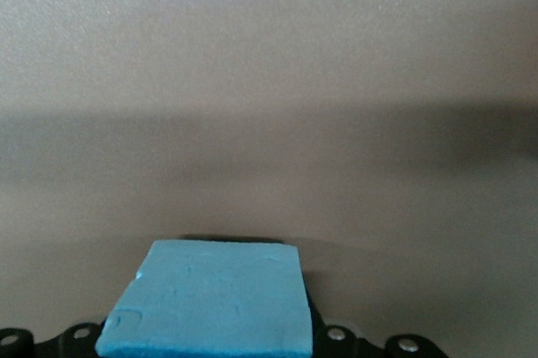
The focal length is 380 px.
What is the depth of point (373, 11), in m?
0.14
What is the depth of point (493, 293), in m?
0.17
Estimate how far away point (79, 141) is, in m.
0.15
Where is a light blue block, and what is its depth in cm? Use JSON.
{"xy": [211, 322], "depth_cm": 10.7}
